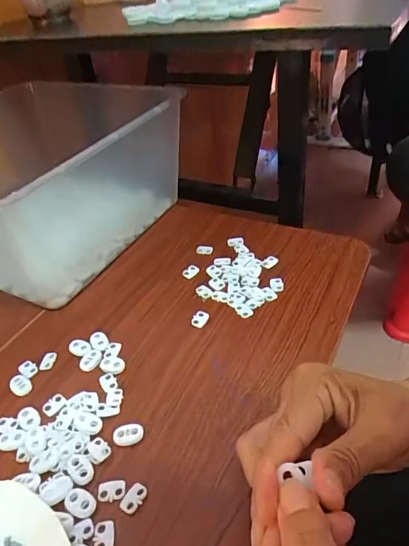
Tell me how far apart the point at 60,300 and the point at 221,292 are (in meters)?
0.170

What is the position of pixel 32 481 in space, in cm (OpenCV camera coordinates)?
(-12.1, 14.7, 29.0)

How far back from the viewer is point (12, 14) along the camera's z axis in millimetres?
610

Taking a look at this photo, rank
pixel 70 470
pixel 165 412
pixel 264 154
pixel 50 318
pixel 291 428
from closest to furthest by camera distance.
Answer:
pixel 291 428, pixel 70 470, pixel 165 412, pixel 50 318, pixel 264 154

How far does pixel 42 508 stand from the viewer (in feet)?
0.858

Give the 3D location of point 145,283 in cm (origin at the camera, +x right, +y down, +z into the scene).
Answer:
(-6.6, 1.1, 45.9)

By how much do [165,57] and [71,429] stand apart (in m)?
0.390

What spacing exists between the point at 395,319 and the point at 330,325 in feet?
2.299

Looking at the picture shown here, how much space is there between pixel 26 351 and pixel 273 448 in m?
0.273

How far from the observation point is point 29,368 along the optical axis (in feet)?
1.227

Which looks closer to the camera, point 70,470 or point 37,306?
point 70,470

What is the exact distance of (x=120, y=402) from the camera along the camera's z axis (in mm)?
336

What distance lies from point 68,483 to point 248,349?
0.570ft

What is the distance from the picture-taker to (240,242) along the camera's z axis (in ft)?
1.585

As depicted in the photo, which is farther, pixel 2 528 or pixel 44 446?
pixel 44 446

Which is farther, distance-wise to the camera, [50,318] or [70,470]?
[50,318]

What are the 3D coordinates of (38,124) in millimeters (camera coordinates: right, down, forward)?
(-271, -243, 673)

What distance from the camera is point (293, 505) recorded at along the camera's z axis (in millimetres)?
187

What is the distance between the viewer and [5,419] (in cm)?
33.6

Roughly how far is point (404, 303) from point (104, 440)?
0.843 meters

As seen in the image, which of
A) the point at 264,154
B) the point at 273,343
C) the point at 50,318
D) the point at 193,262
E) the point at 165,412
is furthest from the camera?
the point at 264,154

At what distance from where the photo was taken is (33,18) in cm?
60.0

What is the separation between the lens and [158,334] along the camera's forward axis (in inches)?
15.51
